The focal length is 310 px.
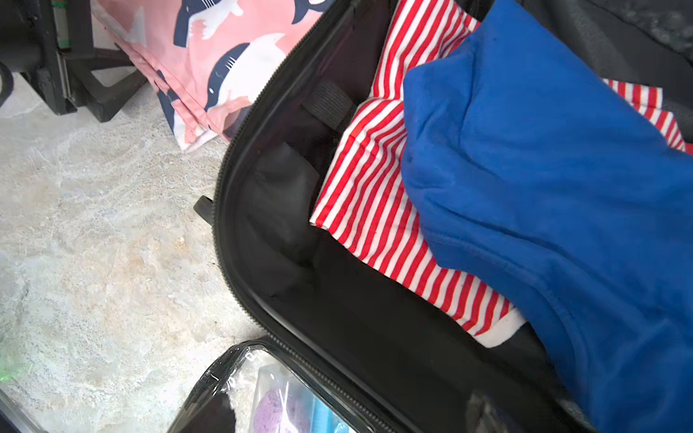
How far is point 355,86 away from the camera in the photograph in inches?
8.62

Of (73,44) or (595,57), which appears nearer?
(73,44)

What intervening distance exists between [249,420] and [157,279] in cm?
13.9

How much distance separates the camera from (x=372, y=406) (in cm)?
14.2

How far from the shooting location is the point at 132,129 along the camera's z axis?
0.990 feet

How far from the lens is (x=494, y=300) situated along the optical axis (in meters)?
0.207

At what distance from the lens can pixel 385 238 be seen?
0.697ft

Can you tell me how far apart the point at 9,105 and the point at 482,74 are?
0.441 meters

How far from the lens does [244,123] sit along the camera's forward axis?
161 millimetres

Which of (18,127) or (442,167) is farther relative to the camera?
(18,127)

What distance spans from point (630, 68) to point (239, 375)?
1.298 feet

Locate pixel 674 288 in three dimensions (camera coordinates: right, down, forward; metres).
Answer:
(0.200, 0.041, 0.189)

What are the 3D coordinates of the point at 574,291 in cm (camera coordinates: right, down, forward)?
(14.2, 4.4, 19.3)

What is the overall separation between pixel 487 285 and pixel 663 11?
0.714ft

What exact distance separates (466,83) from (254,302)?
7.64 inches

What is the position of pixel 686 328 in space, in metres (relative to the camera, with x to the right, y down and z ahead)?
(0.206, 0.064, 0.187)

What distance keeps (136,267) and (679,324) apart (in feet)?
1.318

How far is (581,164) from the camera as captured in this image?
0.685ft

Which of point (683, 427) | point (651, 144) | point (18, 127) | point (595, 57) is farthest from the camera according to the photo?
point (18, 127)

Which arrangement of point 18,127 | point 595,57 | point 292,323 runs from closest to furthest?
point 292,323, point 595,57, point 18,127

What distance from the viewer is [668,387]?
7.01 inches

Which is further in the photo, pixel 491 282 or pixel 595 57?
pixel 595 57

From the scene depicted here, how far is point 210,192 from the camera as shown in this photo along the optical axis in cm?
28.8
